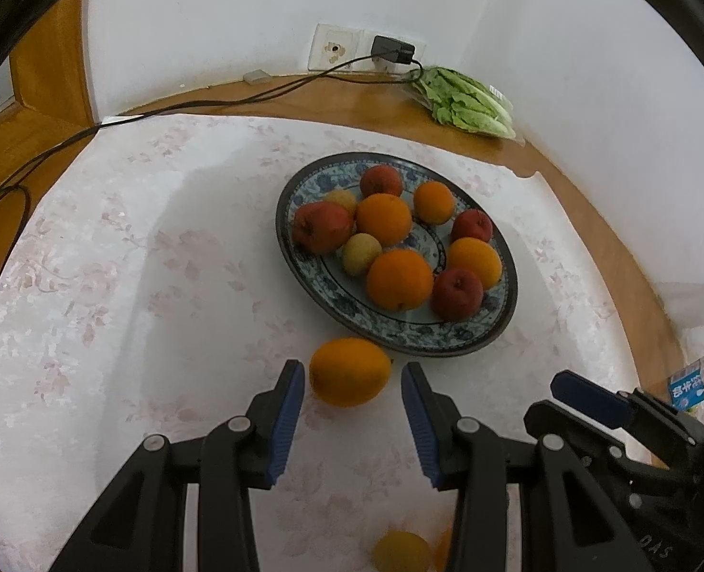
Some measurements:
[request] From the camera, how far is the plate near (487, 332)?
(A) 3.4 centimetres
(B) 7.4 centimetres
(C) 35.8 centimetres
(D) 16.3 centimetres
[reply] D
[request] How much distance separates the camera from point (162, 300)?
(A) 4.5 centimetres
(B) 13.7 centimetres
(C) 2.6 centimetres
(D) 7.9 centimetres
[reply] B
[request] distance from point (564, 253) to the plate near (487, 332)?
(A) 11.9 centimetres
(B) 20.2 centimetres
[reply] B
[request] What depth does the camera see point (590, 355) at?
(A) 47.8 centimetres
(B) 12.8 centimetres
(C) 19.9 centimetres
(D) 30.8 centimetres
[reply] C
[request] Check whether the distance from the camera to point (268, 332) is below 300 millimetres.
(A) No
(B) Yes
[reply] B
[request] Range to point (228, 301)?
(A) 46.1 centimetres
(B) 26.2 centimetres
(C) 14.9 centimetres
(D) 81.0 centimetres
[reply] C
